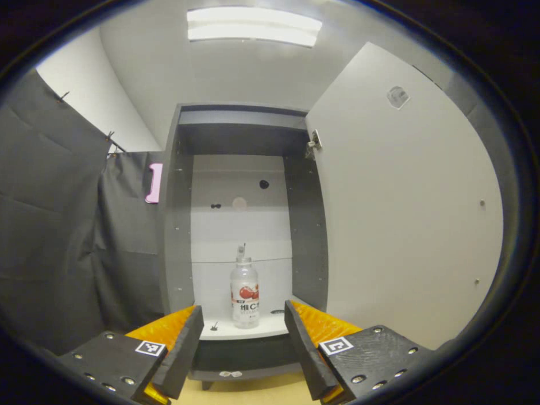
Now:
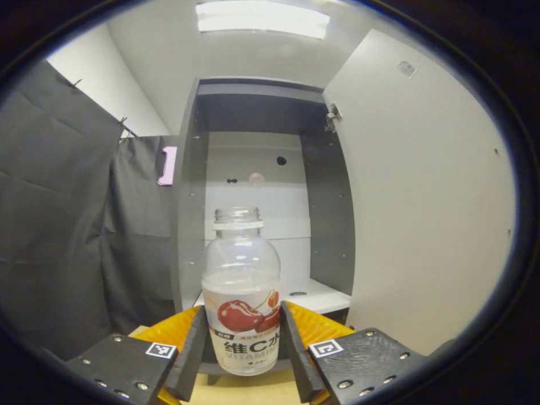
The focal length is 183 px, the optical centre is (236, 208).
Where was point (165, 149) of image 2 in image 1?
[152, 165]
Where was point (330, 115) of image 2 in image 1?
[310, 144]
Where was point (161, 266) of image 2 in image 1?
[152, 282]
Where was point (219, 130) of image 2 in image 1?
[203, 153]
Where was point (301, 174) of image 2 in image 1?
[284, 197]
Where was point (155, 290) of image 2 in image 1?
[147, 304]
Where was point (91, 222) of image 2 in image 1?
[82, 240]
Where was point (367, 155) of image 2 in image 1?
[343, 190]
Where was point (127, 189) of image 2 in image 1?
[116, 206]
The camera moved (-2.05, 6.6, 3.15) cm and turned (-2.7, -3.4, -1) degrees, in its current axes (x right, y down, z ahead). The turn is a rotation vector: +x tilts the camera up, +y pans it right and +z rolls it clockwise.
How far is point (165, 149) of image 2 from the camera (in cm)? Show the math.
In image 1: (152, 165)
Lens distortion: too large to triangulate
Depth by eye ≈ 128.6 cm
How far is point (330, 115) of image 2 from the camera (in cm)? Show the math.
In image 1: (310, 144)
Lens distortion: too large to triangulate
Depth by eye ≈ 37.9 cm
